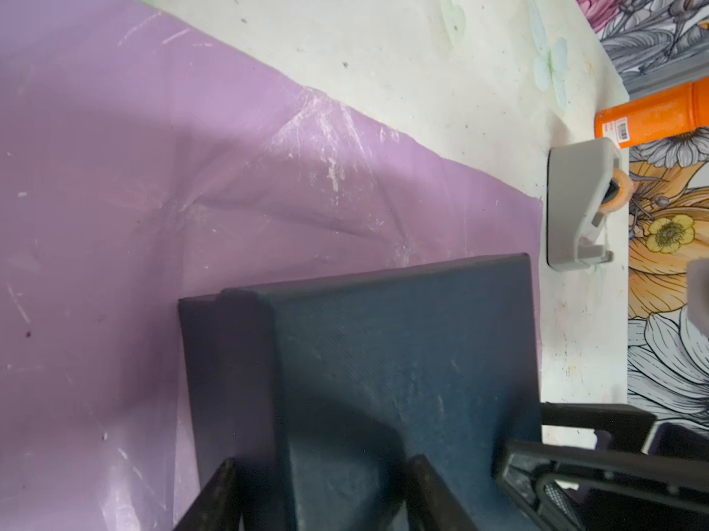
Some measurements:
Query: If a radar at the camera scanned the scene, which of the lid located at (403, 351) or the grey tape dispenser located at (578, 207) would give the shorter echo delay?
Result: the lid
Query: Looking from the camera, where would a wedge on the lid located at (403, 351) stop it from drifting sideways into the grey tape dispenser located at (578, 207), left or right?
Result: right
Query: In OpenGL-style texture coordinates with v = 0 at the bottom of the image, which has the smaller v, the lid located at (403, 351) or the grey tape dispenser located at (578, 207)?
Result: the lid
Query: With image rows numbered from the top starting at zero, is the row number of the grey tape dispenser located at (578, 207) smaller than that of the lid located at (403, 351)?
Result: yes
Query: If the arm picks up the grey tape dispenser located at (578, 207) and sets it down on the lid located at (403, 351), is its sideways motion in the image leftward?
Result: yes
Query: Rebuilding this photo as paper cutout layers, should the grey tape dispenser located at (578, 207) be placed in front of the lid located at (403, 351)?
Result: no
